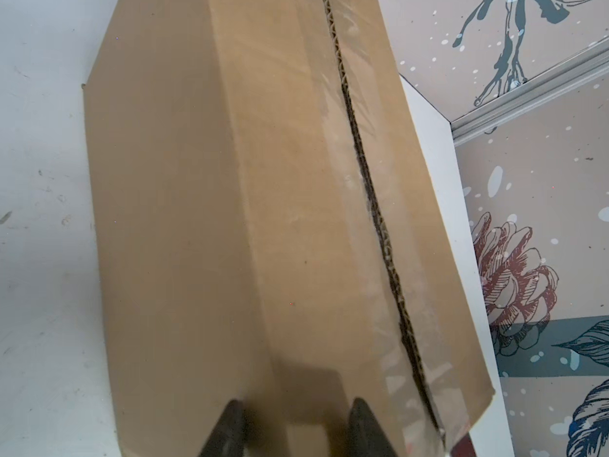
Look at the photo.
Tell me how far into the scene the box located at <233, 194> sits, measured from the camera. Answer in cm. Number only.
9.3
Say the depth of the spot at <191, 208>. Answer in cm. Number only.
11.2
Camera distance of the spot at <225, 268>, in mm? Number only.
95
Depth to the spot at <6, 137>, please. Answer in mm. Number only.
190
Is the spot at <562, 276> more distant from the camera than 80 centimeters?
No.
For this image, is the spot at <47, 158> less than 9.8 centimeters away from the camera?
No.
